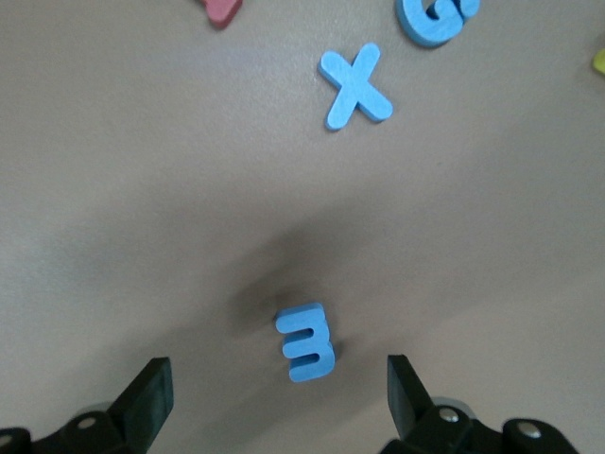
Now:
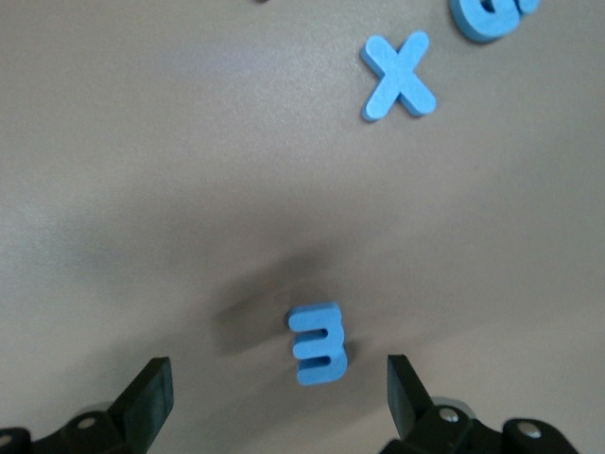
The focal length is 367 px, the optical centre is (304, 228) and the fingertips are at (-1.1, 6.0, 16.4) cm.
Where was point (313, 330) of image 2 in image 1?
[300, 330]
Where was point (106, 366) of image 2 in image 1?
[112, 365]
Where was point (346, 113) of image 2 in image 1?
[310, 125]
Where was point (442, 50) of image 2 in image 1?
[394, 58]
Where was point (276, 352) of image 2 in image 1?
[269, 352]
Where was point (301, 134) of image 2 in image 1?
[270, 149]
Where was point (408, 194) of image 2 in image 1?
[377, 195]
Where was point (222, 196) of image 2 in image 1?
[204, 211]
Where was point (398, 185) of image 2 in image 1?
[366, 188]
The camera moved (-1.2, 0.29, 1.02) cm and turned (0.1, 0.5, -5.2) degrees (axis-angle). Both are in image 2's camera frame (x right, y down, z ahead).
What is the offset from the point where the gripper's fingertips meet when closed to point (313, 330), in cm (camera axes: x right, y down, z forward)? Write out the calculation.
In image 1: (300, 330)
Lens distortion: small
Corrected for the turn = (300, 330) rotated by (-0.1, -0.5, 5.2) degrees = (288, 330)
Disparity in x = 288 - 313 = -25 px
Pixels from centre = 288 - 304 = -16 px
Depth = (focal length × move right - pixels from centre × move ahead) / disparity = (367 × (-1.2) - (-16) × 1.02) / (-25) = (-440.4 - (-16.32)) / (-25) = -424.08 / (-25) = 17.0 cm
Right of the camera = (x - centre x) × depth / focal length = (313 - 304) × 17.0 / 367 = 0.4 cm
Down from the camera = (y - centre y) × depth / focal length = (330 - 228) × 17.0 / 367 = 4.7 cm
Offset = (right, down, depth) - fingertips = (0.4, 4.7, 17.0) - (-1.1, 6.0, 16.4) = (1.5, -1.3, 0.6) cm
Between the fingers? maybe
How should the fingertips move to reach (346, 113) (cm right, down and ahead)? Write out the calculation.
In image 1: (310, 125)
Lens distortion: small
Corrected for the turn = (310, 125) rotated by (-0.1, -0.5, 5.2) degrees = (316, 127)
Disparity in x = 316 - 346 = -30 px
Pixels from centre = 316 - 304 = 12 px
Depth = (focal length × move right - pixels from centre × move ahead) / disparity = (367 × (-1.2) - 12 × 1.02) / (-30) = (-440.4 - 12.24) / (-30) = -452.64 / (-30) = 15.1 cm
Right of the camera = (x - centre x) × depth / focal length = (346 - 304) × 15.1 / 367 = 1.7 cm
Down from the camera = (y - centre y) × depth / focal length = (113 - 228) × 15.1 / 367 = -4.7 cm
Offset = (right, down, depth) - fingertips = (1.7, -4.7, 15.1) - (-1.1, 6.0, 16.4) = (2.8, -10.7, -1.3) cm
Between the fingers? no
